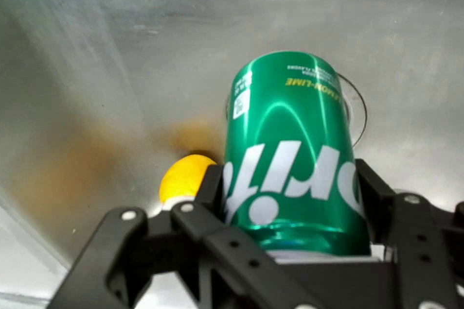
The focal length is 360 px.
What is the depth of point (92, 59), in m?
0.27
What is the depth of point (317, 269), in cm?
9.4
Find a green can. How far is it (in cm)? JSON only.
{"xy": [288, 115], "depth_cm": 13.3}
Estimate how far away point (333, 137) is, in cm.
13.1
